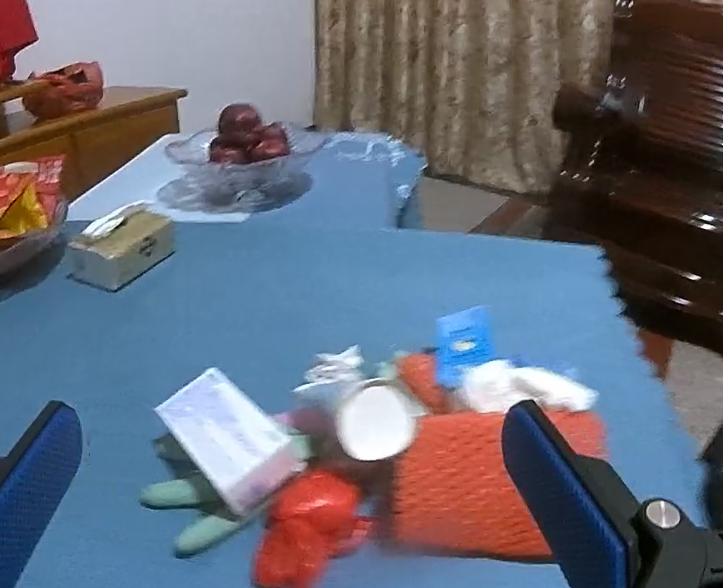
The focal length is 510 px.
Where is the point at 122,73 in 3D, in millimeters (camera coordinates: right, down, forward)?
(-880, -828, 1646)

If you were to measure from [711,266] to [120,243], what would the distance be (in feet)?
4.700

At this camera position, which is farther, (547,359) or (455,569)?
(547,359)

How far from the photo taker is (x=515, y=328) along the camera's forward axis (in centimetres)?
52.1

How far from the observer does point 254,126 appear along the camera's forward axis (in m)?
0.776

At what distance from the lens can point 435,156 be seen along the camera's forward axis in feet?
8.154

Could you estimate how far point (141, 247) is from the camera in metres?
0.585

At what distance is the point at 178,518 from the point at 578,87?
4.895ft

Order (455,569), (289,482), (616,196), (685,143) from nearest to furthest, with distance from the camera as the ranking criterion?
(455,569) → (289,482) → (616,196) → (685,143)

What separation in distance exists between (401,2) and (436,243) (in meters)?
2.039

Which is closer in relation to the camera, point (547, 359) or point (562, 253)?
point (547, 359)

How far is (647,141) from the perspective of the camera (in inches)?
63.73

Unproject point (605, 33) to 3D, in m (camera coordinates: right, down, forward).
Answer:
(1.041, -1.036, 1.744)

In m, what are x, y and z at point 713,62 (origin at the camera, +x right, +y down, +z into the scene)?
(1.343, -0.812, 1.425)

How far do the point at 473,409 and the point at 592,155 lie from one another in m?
1.305

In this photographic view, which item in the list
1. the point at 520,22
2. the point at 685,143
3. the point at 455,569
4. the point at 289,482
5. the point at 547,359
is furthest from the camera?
the point at 520,22

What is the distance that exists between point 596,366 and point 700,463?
0.151 meters

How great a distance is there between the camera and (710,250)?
3.899 feet

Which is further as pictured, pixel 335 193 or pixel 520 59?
pixel 520 59

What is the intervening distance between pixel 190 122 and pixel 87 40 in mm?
622

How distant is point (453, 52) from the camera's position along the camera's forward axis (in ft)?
7.221

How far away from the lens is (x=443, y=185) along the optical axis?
2392mm

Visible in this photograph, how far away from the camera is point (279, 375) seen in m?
0.458
